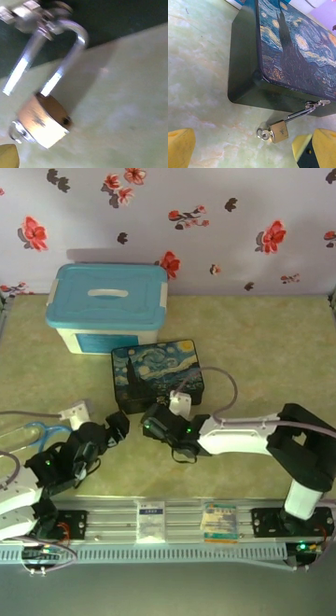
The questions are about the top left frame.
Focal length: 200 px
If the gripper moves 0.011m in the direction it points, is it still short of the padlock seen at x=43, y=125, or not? Yes.
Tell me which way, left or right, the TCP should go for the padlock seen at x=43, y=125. left
